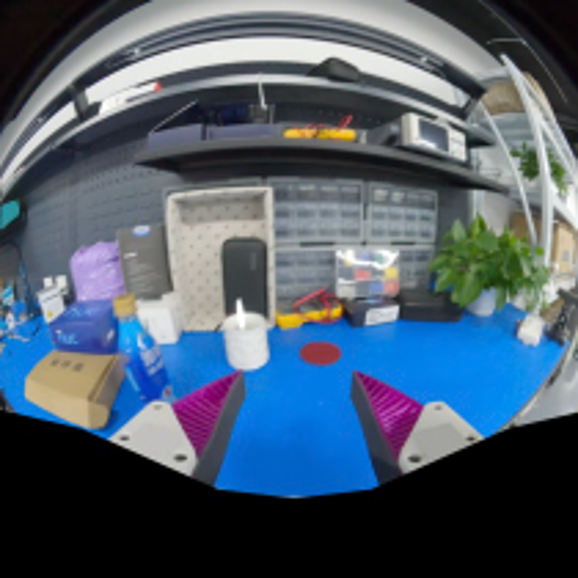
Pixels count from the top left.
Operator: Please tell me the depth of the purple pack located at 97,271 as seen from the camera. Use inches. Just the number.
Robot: 20.4
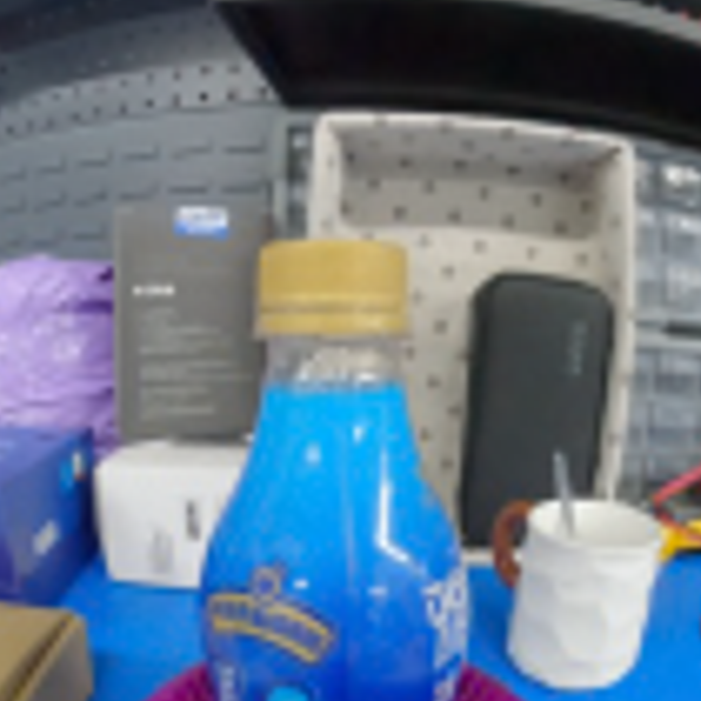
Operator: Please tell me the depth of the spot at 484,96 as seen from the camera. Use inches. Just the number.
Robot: 24.9
